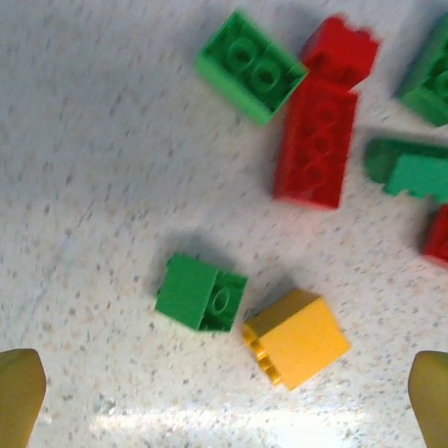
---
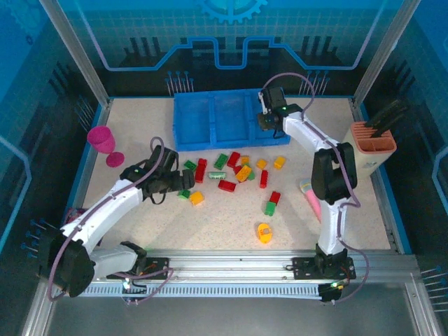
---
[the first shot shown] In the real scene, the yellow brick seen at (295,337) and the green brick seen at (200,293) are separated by fifty-two millimetres, point to point.
